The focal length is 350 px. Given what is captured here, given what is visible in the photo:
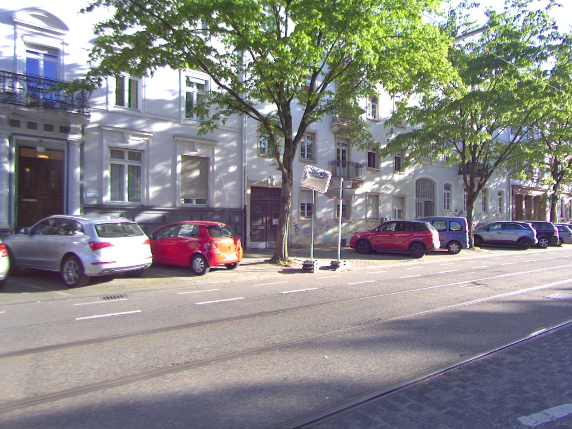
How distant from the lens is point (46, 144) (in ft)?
48.4

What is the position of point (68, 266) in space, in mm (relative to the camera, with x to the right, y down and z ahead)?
(-5176, 1198, 8662)

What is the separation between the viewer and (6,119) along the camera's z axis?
12.4 m

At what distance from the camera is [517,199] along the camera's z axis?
32779 millimetres

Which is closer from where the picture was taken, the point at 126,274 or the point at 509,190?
the point at 126,274

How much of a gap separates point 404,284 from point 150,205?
10991 mm

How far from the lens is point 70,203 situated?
13.3 meters

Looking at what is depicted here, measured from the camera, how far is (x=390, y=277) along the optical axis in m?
9.93

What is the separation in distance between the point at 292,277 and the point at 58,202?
36.3 ft

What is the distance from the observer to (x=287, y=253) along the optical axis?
620 inches

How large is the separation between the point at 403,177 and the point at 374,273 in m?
14.6

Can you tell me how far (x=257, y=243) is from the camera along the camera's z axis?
18056 mm

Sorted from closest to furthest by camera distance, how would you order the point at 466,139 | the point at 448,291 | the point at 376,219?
the point at 448,291 < the point at 466,139 < the point at 376,219

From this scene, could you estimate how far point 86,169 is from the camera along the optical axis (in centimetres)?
1391

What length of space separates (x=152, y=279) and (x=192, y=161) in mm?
7620

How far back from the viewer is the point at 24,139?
13.1m

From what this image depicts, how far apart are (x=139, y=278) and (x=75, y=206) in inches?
216

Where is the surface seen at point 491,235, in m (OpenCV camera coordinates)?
(12.70, 1.22, 21.19)

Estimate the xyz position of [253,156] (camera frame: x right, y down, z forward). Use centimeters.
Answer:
(-161, -281, 1774)

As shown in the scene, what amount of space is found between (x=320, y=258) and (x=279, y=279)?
443 cm

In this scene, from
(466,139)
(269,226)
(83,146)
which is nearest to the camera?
(83,146)

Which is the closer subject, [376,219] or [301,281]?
[301,281]

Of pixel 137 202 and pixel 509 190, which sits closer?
pixel 137 202
